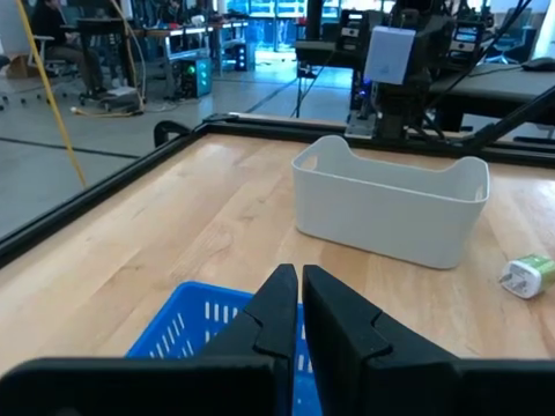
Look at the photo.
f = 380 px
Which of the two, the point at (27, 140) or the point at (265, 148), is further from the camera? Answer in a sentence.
The farther one is the point at (27, 140).

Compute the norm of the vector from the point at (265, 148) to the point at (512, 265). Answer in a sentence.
It comes to 18 inches.

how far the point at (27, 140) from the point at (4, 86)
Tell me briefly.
Around 59 inches, point to point.

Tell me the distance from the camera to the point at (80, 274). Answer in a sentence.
The depth is 15 inches.

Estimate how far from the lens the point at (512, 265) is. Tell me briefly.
Looks like 14 inches.

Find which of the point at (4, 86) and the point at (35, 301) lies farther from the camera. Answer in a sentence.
The point at (4, 86) is the more distant one.

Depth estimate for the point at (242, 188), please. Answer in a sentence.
I'd estimate 22 inches.

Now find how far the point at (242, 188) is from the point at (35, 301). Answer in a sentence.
It comes to 12 inches.

